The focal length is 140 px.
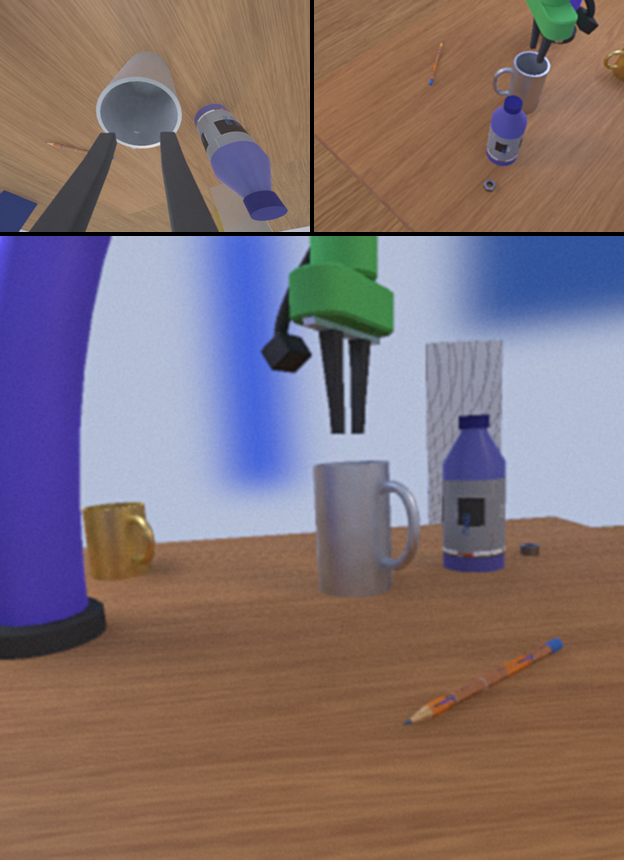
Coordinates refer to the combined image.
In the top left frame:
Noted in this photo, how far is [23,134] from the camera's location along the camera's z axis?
0.890 feet

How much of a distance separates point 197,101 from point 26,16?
0.257 m

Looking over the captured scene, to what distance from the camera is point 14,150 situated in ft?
0.975

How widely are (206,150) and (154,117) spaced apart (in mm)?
90

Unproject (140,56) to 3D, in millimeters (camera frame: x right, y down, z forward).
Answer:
(-17, -70, 157)

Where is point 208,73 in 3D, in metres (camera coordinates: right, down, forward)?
(0.080, -0.064, 0.202)

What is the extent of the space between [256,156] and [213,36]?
0.502ft

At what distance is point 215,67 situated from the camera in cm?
19.8

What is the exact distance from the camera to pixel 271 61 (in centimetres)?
19.2

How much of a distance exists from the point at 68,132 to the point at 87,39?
182mm

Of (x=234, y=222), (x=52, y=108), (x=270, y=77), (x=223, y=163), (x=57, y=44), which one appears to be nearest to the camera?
(x=223, y=163)

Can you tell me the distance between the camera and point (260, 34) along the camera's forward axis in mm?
175

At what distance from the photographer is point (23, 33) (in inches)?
6.93

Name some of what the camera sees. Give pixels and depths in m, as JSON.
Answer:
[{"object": "pencil", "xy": [69, 148], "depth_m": 0.284}, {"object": "bottle", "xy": [239, 161], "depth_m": 0.141}, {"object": "mug", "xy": [140, 102], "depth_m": 0.196}]

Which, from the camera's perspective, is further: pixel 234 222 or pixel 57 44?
pixel 234 222

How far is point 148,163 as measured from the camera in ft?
1.046

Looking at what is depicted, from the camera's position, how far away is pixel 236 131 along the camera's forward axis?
0.169 meters

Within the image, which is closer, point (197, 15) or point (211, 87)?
point (197, 15)
